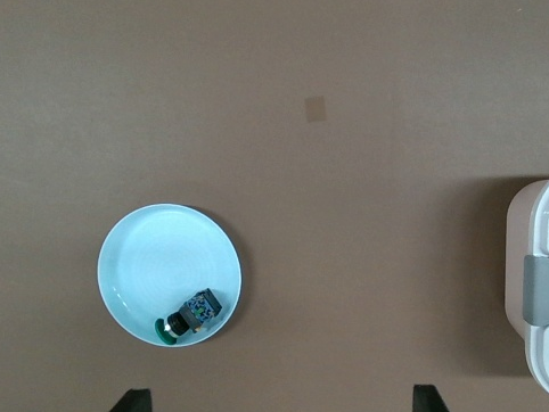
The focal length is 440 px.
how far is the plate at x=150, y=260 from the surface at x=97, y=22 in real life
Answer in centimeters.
It comes to 30.3 cm.
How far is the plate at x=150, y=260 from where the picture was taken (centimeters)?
Its depth is about 58.5 cm.
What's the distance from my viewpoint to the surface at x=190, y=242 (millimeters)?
It's 576 mm away.
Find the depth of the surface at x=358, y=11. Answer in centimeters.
Maybe 52.8 cm.
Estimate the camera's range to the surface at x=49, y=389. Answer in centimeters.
The depth is 62.1 cm.
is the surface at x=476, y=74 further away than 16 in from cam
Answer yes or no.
yes
